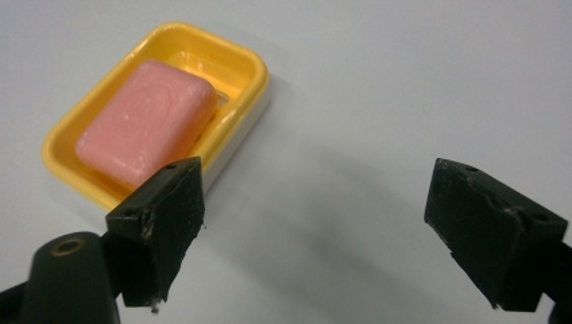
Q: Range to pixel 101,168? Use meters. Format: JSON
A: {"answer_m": 0.161}
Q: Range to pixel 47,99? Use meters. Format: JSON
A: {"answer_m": 0.224}
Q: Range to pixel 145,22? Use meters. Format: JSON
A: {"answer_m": 0.257}
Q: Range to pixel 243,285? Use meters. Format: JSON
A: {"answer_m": 0.170}
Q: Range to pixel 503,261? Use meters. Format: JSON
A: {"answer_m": 0.068}
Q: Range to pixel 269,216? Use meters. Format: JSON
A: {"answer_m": 0.186}
